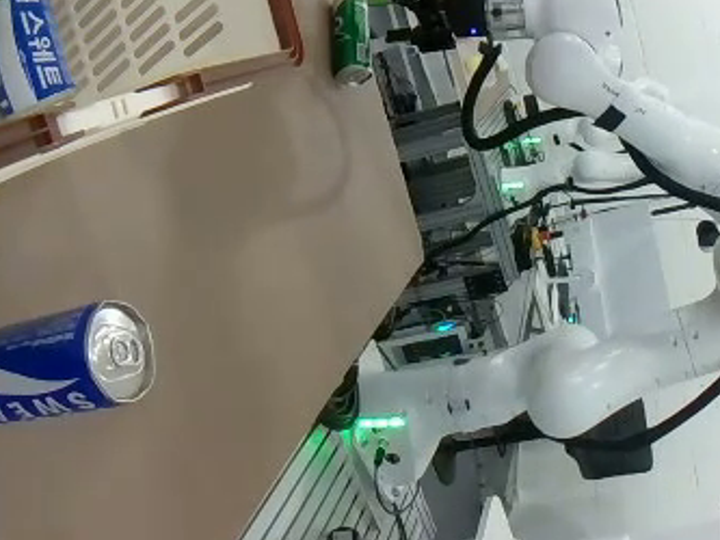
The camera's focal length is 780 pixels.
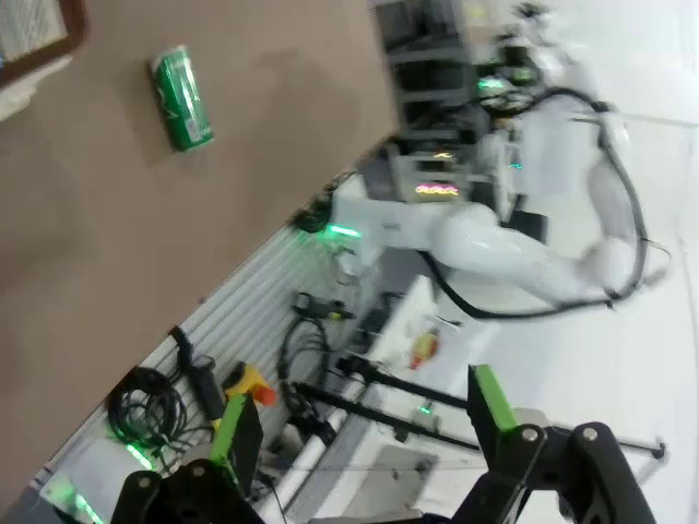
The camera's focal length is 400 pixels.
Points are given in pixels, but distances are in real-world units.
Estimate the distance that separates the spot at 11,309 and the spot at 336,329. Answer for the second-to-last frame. 0.5 m
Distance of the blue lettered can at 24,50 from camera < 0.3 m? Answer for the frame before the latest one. no
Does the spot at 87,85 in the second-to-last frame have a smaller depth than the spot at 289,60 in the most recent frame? yes
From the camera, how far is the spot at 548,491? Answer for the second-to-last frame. 4.2 m
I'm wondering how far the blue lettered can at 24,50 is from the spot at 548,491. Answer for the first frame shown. 4.2 m
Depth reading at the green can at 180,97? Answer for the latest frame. 0.4 m
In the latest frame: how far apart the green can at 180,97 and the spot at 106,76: 0.1 m
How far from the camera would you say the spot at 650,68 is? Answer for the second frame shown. 2.6 m
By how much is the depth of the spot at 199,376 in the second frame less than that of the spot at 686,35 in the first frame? 3.3 m
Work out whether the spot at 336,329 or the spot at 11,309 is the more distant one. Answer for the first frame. the spot at 336,329
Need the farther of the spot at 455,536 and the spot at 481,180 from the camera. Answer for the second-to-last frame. the spot at 481,180
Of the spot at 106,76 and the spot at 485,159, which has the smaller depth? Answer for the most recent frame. the spot at 106,76
